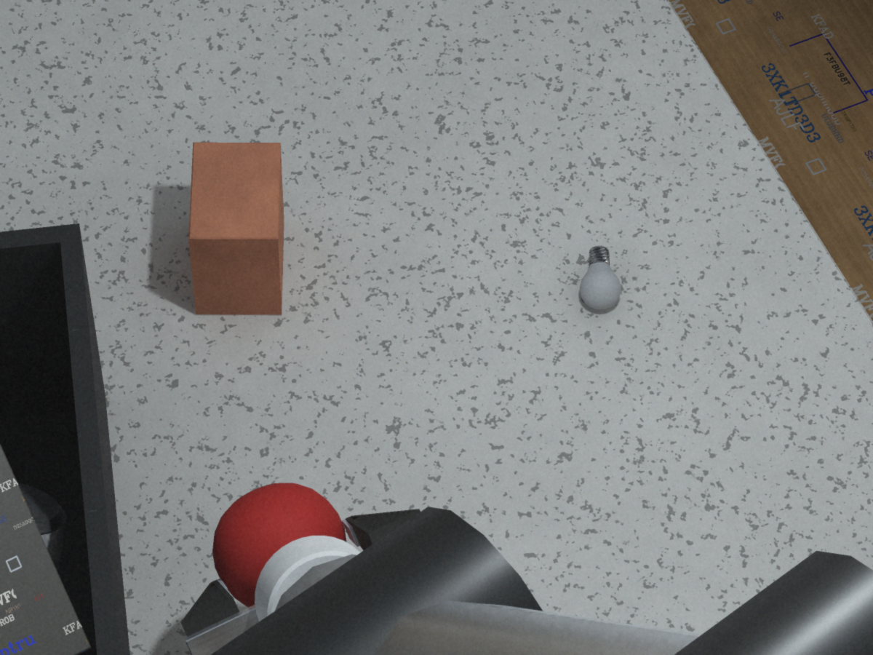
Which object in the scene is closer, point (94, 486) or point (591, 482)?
point (94, 486)

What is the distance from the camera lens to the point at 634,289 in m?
1.681

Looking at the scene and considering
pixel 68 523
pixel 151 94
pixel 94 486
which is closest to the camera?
pixel 94 486

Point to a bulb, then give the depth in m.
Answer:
[599, 281], 1.655 m

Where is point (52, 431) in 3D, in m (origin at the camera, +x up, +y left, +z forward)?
(-0.058, 0.214, 1.619)

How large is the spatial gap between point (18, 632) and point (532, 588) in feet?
1.098

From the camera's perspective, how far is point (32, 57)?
5.782ft

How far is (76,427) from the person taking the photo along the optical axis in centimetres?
162.1

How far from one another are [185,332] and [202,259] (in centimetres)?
6.0

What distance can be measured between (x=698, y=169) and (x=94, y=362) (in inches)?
16.54

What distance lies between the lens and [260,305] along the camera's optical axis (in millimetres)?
1657

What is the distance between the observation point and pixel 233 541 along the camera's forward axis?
1.435 metres

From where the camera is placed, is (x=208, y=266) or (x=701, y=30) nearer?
(x=208, y=266)

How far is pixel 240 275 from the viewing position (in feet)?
5.351

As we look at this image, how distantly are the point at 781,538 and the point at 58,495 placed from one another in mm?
399

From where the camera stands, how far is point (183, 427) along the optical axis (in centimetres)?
162.6

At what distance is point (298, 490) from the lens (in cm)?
144.8

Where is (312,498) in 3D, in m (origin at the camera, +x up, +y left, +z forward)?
(-0.085, 0.062, 1.447)
